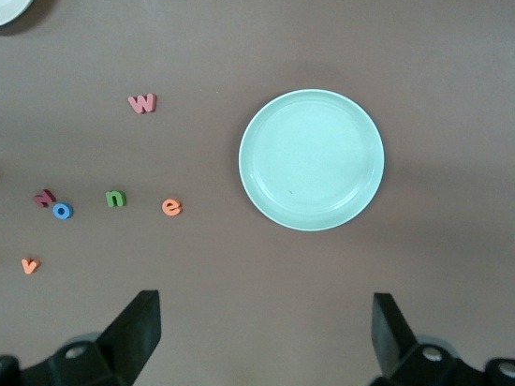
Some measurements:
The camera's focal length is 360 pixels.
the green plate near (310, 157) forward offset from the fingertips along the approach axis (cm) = 36
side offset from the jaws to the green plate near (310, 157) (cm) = right: 4
